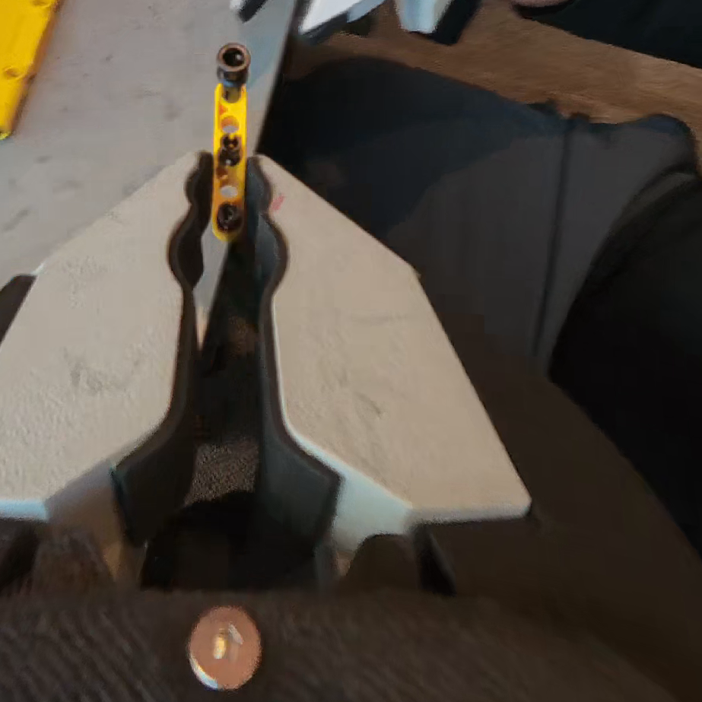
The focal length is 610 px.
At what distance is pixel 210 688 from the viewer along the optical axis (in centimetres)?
5.3

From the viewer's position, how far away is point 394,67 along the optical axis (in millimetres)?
340

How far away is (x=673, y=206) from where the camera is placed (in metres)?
0.33

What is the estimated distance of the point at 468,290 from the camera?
30.1 centimetres
